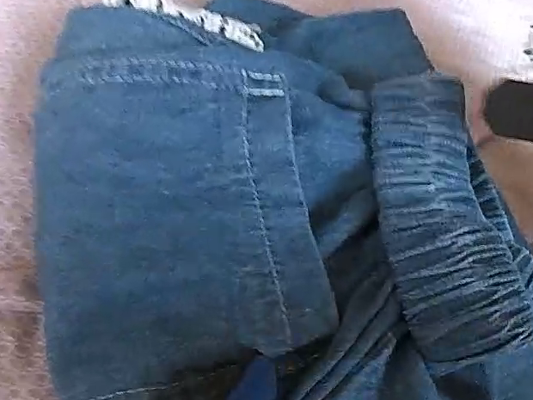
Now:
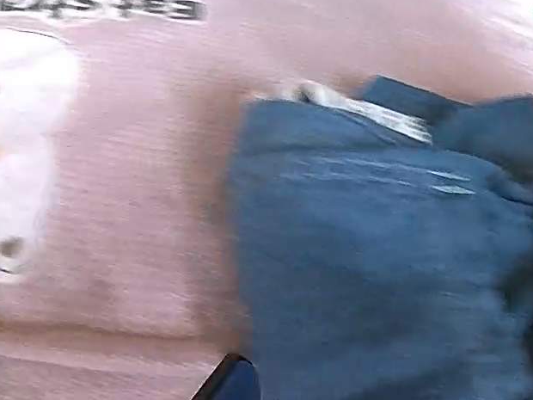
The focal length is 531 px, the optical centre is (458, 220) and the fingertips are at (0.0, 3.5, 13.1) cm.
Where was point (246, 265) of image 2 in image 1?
[39, 183]
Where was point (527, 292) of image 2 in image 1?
[347, 210]
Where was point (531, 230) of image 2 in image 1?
[362, 141]
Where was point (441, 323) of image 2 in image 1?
[235, 244]
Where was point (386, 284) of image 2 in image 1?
[178, 198]
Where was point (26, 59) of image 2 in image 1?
out of view
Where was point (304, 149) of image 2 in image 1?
[108, 52]
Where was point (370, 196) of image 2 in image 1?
[171, 100]
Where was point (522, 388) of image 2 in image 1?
[322, 322]
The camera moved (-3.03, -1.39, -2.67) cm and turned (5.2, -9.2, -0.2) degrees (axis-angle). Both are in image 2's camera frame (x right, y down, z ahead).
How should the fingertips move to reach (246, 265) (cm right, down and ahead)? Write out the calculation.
Match in image 1: (39, 183)
Lens distortion: too large to triangulate
Estimated depth ≈ 16.0 cm
Right of the camera ≈ -6.8 cm
Down from the camera ≈ 1.4 cm
Offset = (right, down, depth) - fingertips = (-6.8, 1.4, 16.0) - (0.0, 3.5, 13.1) = (-6.8, -2.1, 2.9) cm
Is that point where the fingertips would close? no
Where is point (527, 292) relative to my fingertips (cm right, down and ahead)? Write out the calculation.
Match in image 1: (347, 210)
Lens distortion: small
With the camera's turn undone = (347, 210) rotated by (-5.2, 9.2, 0.2) degrees = (434, 258)
Shift in x = 434 - 527 = -93 px
Pixels from centre = 434 - 458 = -24 px
Depth = (focal length · move right - pixels from centre · move ahead) / shift = (531 · (-3.03) - (-24) · (-2.67)) / (-93) = (-1608.93 - 64.08) / (-93) = -1673.01 / (-93) = 18.0 cm
Right of the camera = (x - centre x) · depth / focal length = (527 - 458) · 18.0 / 531 = 2.3 cm
Down from the camera = (y - centre y) · depth / focal length = (292 - 220) · 18.0 / 531 = 2.4 cm
Offset = (right, down, depth) - fingertips = (2.3, 2.4, 18.0) - (0.0, 3.5, 13.1) = (2.3, -1.1, 4.9) cm
Is that point where the fingertips would close? no
